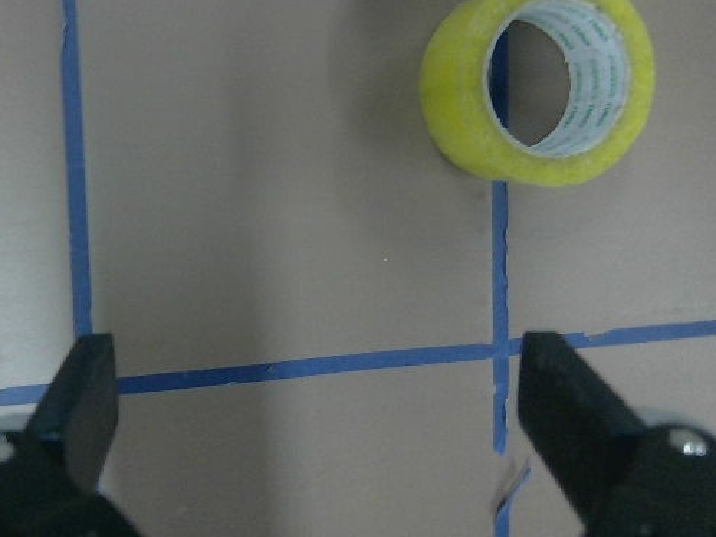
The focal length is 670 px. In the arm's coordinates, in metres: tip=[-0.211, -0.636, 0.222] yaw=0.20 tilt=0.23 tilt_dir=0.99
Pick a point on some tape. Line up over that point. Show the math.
Tape: pixel (598, 33)
Where the gripper would land: (235, 241)
Gap right in the image ~ 0.192 m
Gap up in the image ~ 0.110 m
Image right, in the arm's axes = (cos(yaw), sin(yaw)) = (cos(0.20), sin(0.20)) = (0.980, 0.199)
Image up, in the arm's axes = (-sin(yaw), cos(yaw)) = (-0.199, 0.980)
Move = gap right * image right + gap up * image up = 0.192 * (0.980, 0.199) + 0.110 * (-0.199, 0.980) = (0.166, 0.146) m
New position = tip + move = (-0.211, -0.636) + (0.166, 0.146) = (-0.045, -0.490) m
Distance to move = sqrt(0.166**2 + 0.146**2) = 0.221 m
Lined up before moving (within 0.02 m)? 0.221 >= 0.02, so no
